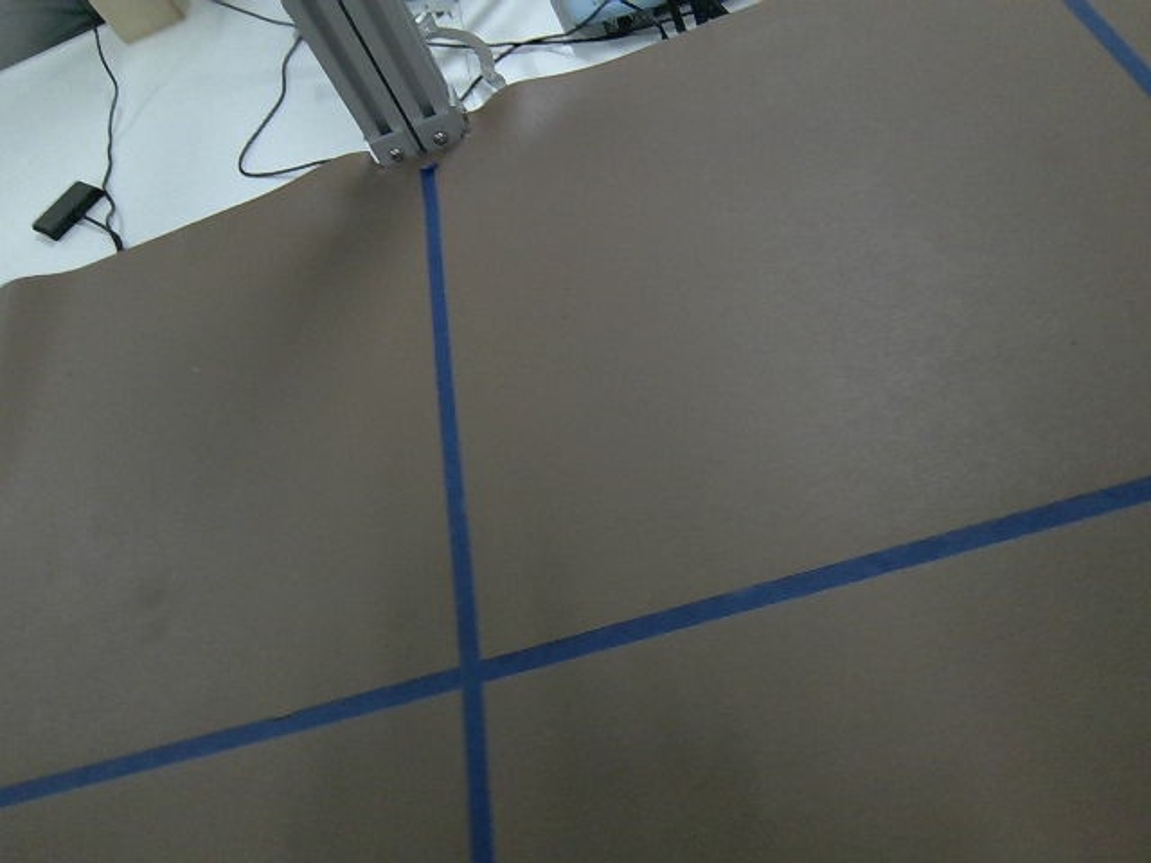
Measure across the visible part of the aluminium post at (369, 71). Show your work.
Real size: about 6.7 cm
Edge pixels: (336, 92), (424, 39)
Size in pixels = sqrt((424 - 336)^2 + (92 - 39)^2) = 103 px
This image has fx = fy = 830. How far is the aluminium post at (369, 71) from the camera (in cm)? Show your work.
Depth = focal length * real size / size in pixels = 830 * 6.7 / 103 = 54.0 cm
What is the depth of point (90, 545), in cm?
50.1
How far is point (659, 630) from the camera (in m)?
0.36
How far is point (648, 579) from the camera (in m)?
0.38
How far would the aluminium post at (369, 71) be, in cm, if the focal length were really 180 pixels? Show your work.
Depth = focal length * real size / size in pixels = 180 * 6.7 / 103 = 11.7 cm
